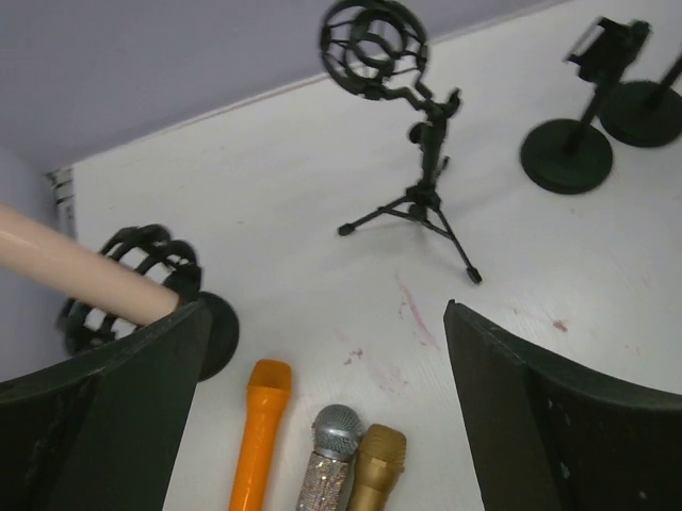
Q: Scanning the picture left to right like English text, which would you reach first, the gold microphone located at <379, 463> or the pale pink microphone located at <38, 252>? Answer in JSON.
A: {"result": "the pale pink microphone"}
Q: After mirroring the image left-to-right, would the glittery silver microphone located at <337, 426> sit to the left or right of the pale pink microphone located at <38, 252>? Answer in JSON.
A: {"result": "left"}
Q: Which of the pale pink microphone located at <38, 252> or the orange microphone located at <269, 391> could a straight wire from the camera reach using the shorter length? Answer in JSON.
A: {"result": "the pale pink microphone"}
Q: If the camera image were mistakenly flipped horizontally, would the orange microphone located at <269, 391> appear to the right or left of the gripper? Answer in JSON.
A: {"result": "right"}
Q: Were the orange microphone located at <269, 391> swapped with the gold microphone located at <379, 463>, would the orange microphone located at <269, 391> move toward the right side of the frame? Answer in JSON.
A: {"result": "yes"}
Q: If someone wrongly assumed the pale pink microphone located at <38, 252> and the orange microphone located at <269, 391> were equally far from the camera, would they underestimate or overestimate how big the orange microphone located at <269, 391> is compared with the pale pink microphone located at <38, 252>? Answer in JSON.
A: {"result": "underestimate"}
